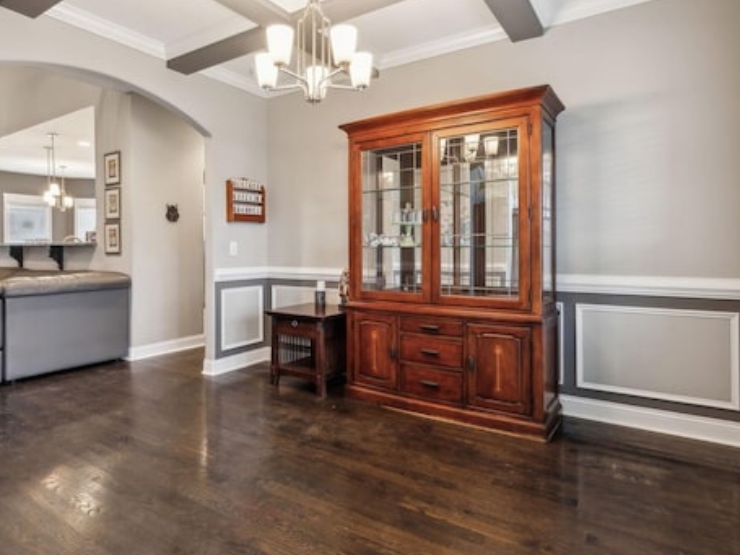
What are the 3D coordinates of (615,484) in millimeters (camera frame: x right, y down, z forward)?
(1169, 992, 2488)

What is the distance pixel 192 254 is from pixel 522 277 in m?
3.85

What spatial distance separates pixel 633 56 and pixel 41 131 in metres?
6.74

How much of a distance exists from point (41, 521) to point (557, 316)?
3052mm

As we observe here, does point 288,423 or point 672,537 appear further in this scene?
point 288,423

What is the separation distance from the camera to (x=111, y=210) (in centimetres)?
497

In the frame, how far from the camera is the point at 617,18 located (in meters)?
3.18

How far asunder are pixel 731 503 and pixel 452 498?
1.23 meters

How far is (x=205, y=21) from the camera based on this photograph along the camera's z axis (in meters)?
3.25

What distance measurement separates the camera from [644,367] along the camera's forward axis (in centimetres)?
322

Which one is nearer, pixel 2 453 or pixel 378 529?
pixel 378 529

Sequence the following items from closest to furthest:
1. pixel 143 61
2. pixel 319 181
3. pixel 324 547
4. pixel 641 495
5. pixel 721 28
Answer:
pixel 324 547 → pixel 641 495 → pixel 721 28 → pixel 143 61 → pixel 319 181

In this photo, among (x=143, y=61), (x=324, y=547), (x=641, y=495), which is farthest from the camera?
(x=143, y=61)

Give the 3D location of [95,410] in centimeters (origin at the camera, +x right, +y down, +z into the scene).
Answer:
(-194, 93, 323)

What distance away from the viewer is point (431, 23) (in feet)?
11.3

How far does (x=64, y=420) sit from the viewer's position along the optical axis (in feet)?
9.98

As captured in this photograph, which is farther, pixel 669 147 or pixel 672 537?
pixel 669 147

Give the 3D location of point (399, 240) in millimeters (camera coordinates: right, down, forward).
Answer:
(201, -281, 3586)

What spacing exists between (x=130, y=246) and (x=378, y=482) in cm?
371

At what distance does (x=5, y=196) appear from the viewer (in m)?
9.52

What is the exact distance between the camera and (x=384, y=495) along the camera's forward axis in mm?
2264

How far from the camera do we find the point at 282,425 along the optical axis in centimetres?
309

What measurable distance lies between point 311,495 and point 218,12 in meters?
3.03
